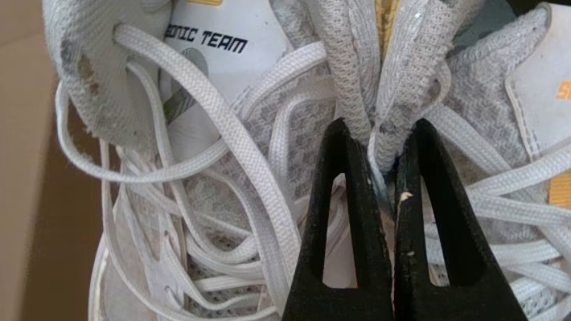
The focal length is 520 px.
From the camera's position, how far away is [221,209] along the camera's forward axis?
0.562 ft

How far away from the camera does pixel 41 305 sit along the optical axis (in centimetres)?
40.7

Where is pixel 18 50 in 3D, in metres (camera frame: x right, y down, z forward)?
(-0.216, -0.090, 0.440)

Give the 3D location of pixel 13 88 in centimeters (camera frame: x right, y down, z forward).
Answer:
(-21.7, -5.8, 43.6)

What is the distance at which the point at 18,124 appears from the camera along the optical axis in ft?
1.37

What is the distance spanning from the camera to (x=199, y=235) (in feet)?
0.57

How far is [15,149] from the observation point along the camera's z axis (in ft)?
1.36

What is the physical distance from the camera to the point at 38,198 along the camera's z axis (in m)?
0.40

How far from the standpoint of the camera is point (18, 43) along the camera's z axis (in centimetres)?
44.3

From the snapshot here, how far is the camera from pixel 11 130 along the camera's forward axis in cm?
42.3

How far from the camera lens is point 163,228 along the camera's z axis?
0.574 feet

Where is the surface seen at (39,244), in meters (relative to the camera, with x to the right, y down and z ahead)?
(-0.181, 0.062, 0.404)
